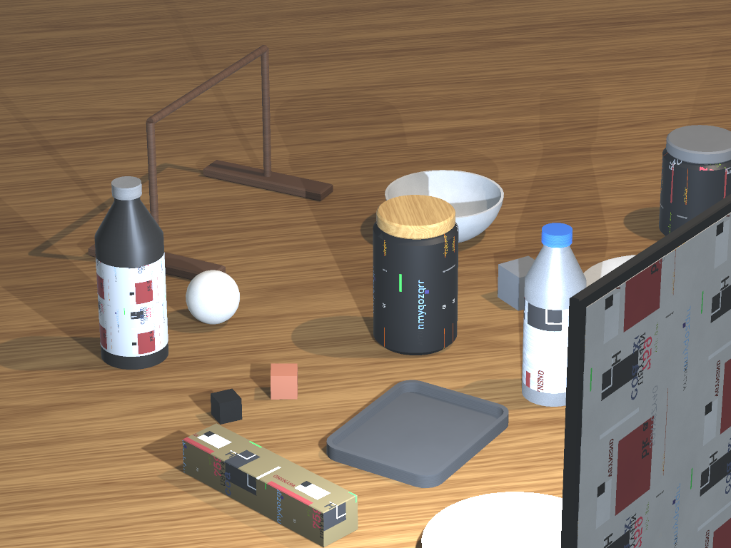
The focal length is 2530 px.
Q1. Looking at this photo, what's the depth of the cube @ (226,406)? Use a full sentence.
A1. Seen from the camera, the cube @ (226,406) lies at a depth of 2.47 m.

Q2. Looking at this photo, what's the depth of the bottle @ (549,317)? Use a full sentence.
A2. Seen from the camera, the bottle @ (549,317) lies at a depth of 2.47 m.

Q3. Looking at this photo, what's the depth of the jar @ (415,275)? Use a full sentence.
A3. Seen from the camera, the jar @ (415,275) lies at a depth of 2.56 m.

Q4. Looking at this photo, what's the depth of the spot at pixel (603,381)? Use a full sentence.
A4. Seen from the camera, the spot at pixel (603,381) lies at a depth of 1.76 m.

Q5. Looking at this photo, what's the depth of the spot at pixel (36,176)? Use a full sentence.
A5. Seen from the camera, the spot at pixel (36,176) lies at a depth of 3.02 m.

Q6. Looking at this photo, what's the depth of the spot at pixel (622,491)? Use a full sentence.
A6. Seen from the camera, the spot at pixel (622,491) lies at a depth of 1.83 m.

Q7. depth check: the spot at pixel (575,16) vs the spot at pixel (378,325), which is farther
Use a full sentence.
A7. Checking the spot at pixel (575,16) against the spot at pixel (378,325), the farther from the camera turns out to be the spot at pixel (575,16).

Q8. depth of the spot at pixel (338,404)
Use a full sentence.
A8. Along the camera's viewing axis, the spot at pixel (338,404) is 2.52 m out.

